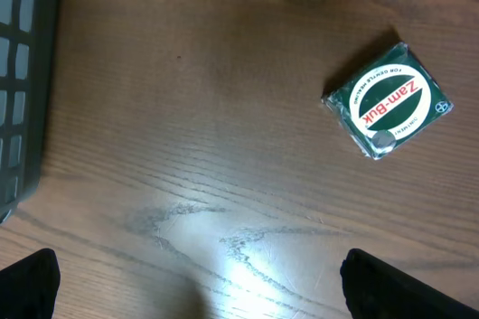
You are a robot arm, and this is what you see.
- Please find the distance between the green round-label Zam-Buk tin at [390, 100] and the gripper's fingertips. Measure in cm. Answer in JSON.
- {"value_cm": 20.3}
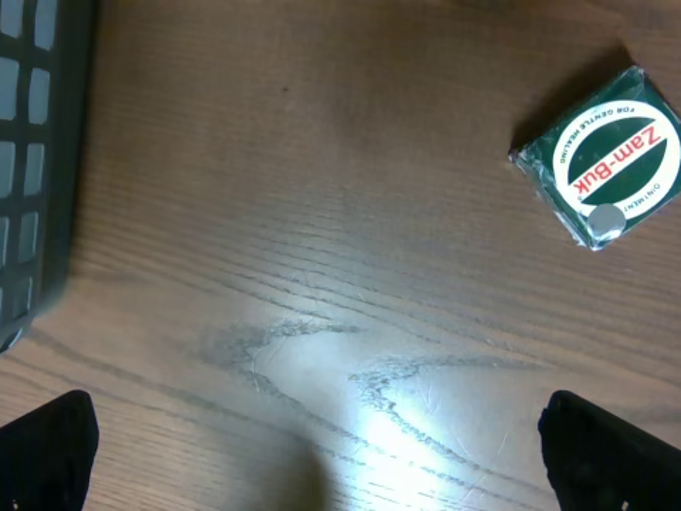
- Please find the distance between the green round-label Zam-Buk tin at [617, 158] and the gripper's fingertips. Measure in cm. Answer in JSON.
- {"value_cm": 20.3}
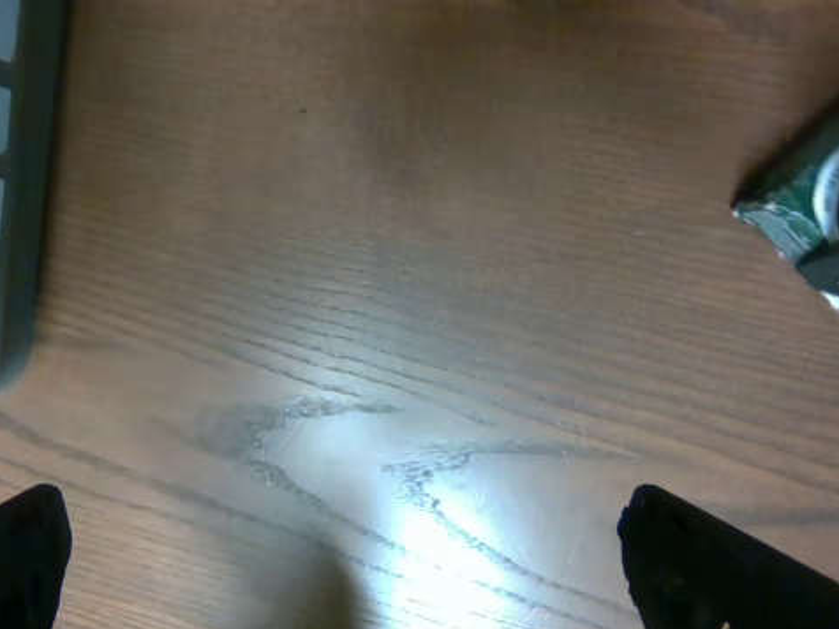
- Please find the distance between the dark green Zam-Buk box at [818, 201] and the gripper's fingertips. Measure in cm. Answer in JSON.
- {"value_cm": 22.1}
